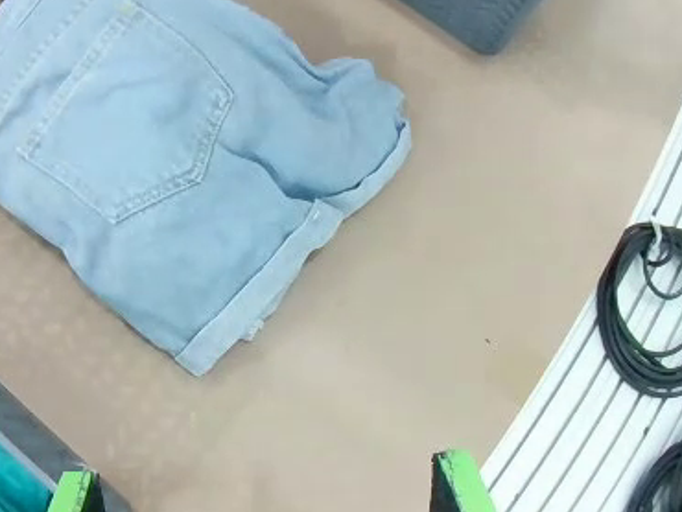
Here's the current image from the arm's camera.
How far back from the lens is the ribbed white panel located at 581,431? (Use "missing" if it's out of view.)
Around 63.2 centimeters
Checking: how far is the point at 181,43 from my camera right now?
Around 41.7 centimeters
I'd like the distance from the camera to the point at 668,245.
Around 67.2 centimeters
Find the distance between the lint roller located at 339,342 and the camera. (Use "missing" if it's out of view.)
missing
